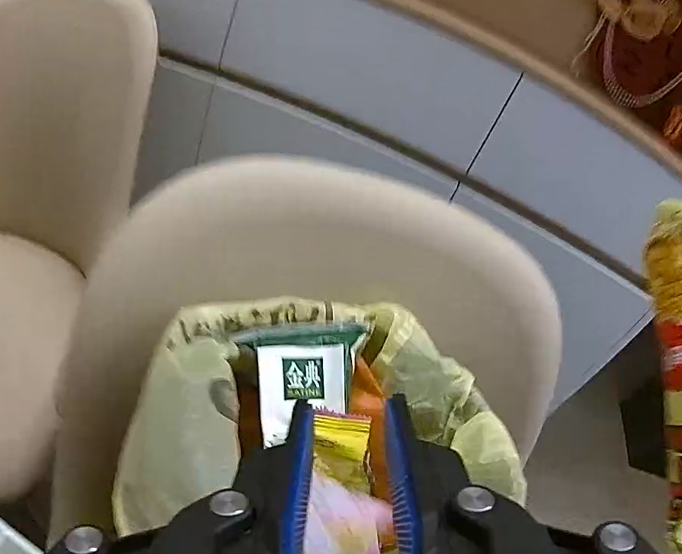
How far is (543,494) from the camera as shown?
1210 millimetres

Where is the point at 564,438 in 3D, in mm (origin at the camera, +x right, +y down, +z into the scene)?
(761, 541, 1406)

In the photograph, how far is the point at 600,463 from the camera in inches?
53.99

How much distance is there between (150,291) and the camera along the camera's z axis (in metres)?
0.265

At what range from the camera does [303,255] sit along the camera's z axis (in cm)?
29.5

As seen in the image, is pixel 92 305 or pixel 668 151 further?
pixel 668 151

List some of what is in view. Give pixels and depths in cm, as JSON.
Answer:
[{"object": "pale yellow bag", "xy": [449, 402], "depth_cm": 29.4}, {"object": "green-and-white carton", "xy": [299, 383], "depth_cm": 26.9}]

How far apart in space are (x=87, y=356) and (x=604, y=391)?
6.286ft

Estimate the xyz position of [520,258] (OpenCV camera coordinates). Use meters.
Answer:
(0.136, -0.015, 0.339)

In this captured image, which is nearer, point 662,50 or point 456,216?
point 456,216

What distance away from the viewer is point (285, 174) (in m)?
0.290

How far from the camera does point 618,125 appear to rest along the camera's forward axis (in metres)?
0.560

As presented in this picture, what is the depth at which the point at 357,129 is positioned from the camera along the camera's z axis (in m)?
0.681

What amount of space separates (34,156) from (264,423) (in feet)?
2.022

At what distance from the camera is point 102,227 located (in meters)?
0.615

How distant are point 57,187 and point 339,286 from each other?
1.830ft

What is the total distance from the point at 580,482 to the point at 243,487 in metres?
1.570

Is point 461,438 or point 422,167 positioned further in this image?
point 422,167
